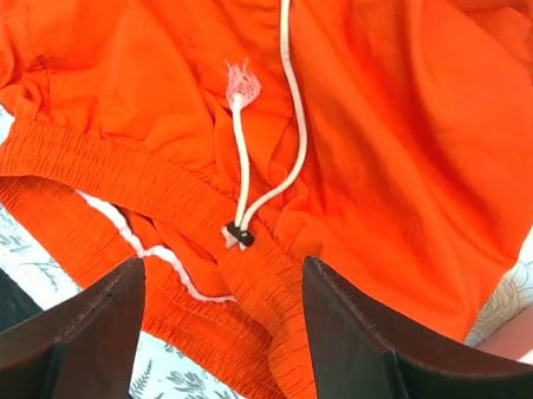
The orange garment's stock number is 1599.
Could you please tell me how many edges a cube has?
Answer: A cube has 12 edges.
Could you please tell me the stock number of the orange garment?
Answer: The orange garment's stock number is 1599.
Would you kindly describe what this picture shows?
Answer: A bright orange garment with an elastic waistband and a white cord lies on a leaf-patterned fabric, with two dark gripper fingers reaching in from the bottom of the view.
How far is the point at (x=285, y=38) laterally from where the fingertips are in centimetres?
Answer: 3.7cm to the right or so.
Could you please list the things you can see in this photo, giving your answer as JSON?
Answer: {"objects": ["orange garment with an elastic waistband", "white cord with a frayed pink end", "small black piece on the cord", "white fabric with a leafy pattern", "dark gripper fingers"]}
